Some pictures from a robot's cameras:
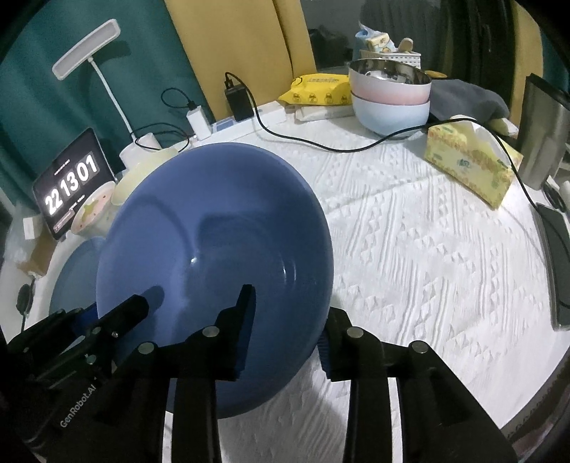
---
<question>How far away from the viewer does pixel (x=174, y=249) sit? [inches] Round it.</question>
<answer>approximately 7 inches</answer>
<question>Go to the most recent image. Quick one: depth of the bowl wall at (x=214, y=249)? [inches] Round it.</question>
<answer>approximately 7 inches</answer>
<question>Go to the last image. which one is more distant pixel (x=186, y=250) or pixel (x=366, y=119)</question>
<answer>pixel (x=366, y=119)</answer>
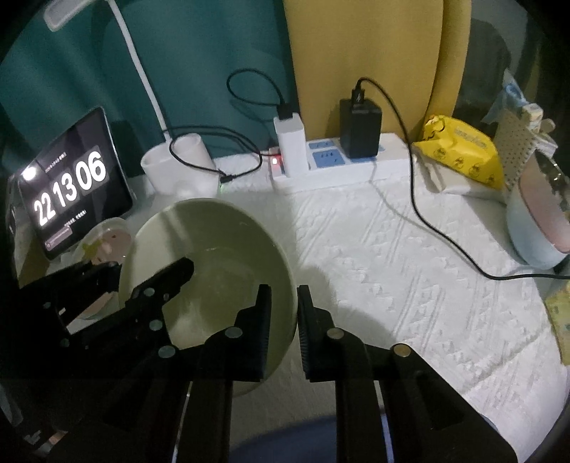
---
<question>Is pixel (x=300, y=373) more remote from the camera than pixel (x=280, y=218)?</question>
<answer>no</answer>
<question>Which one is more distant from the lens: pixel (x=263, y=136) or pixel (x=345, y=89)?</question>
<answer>pixel (x=263, y=136)</answer>
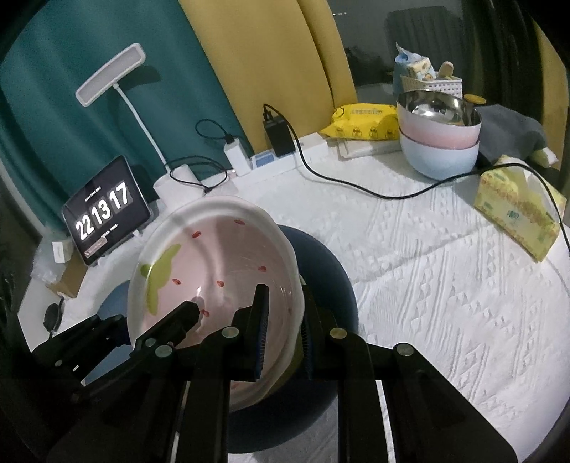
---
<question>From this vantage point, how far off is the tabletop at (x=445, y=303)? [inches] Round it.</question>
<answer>approximately 6 inches</answer>
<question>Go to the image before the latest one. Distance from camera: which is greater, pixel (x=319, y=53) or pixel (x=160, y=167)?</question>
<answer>pixel (x=160, y=167)</answer>
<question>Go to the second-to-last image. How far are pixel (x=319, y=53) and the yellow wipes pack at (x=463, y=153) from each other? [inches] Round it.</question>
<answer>approximately 8 inches</answer>
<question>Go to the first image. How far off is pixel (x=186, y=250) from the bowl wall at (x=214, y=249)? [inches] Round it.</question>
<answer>approximately 1 inch</answer>
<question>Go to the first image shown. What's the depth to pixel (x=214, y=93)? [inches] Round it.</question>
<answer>approximately 14 inches</answer>
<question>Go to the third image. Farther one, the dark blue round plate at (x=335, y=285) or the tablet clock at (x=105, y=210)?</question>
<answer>the tablet clock</answer>
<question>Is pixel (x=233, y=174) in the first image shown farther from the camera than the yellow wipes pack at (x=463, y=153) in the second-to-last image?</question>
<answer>no</answer>
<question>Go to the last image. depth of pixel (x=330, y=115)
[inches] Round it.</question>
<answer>approximately 15 inches</answer>
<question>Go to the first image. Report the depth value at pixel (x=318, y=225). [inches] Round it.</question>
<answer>approximately 4 inches</answer>
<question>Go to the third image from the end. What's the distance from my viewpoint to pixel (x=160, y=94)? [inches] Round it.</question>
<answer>approximately 13 inches</answer>
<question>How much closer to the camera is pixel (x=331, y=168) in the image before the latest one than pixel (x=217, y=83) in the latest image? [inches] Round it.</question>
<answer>4 inches</answer>
